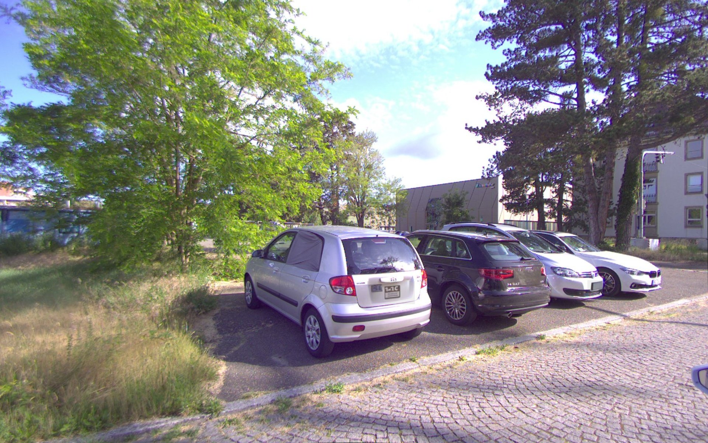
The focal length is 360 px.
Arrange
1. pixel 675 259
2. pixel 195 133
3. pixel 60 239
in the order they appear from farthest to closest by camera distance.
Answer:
pixel 675 259, pixel 60 239, pixel 195 133

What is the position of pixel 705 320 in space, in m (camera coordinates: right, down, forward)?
(6.06, 1.61, 6.30)

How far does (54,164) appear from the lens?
18.8ft

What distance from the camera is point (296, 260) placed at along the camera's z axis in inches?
190

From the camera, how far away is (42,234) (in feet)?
40.2

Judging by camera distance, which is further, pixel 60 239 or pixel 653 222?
pixel 653 222

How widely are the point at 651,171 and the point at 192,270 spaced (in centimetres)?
5088

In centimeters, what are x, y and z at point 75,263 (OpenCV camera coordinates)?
(-668, 90, 863)

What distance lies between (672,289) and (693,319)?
3896 mm

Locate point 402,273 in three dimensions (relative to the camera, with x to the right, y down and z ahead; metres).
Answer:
(0.57, 0.59, 4.52)

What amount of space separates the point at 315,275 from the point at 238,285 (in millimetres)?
4502

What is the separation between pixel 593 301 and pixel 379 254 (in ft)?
17.8

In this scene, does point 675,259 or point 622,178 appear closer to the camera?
point 675,259

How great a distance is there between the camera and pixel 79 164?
6.60 m

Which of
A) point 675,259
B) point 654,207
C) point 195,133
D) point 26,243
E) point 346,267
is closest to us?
point 346,267

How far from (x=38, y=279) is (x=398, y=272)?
763cm

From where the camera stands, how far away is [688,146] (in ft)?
144

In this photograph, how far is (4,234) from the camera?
43.3ft

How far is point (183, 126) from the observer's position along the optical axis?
5607 millimetres

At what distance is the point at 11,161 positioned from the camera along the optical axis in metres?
8.19

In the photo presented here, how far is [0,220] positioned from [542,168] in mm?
22801

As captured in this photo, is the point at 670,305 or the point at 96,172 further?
the point at 670,305

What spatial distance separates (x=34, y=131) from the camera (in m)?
7.32
